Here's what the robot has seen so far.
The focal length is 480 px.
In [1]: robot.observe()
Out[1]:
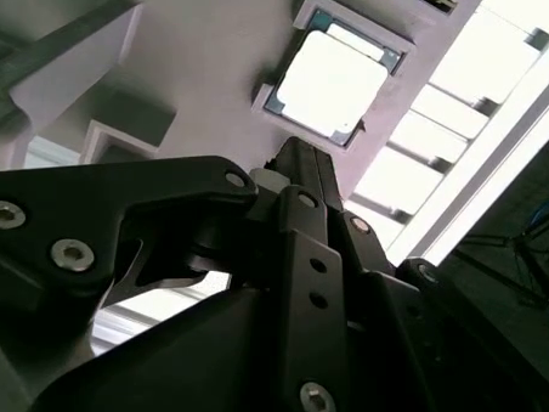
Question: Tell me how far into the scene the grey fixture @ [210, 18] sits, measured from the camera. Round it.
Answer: about 23 centimeters

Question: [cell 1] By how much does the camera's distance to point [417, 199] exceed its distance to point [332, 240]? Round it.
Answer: about 16 centimeters

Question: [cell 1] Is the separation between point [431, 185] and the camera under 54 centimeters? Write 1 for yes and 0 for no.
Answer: 1

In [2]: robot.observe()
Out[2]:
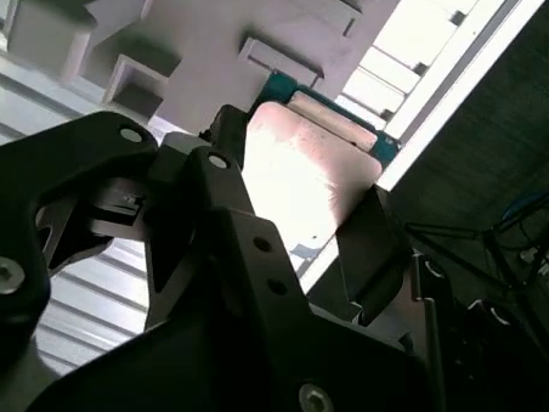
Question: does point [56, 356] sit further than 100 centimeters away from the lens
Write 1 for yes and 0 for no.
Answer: 0

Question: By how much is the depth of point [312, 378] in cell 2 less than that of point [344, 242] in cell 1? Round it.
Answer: 5 centimeters

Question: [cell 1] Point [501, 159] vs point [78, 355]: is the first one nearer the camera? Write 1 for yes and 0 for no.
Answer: 0

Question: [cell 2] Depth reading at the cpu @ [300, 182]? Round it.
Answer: about 15 centimeters

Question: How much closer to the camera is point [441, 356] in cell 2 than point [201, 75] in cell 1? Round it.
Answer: 16 centimeters

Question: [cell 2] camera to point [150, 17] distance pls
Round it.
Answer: about 32 centimeters

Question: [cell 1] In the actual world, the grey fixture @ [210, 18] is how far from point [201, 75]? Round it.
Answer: about 3 centimeters

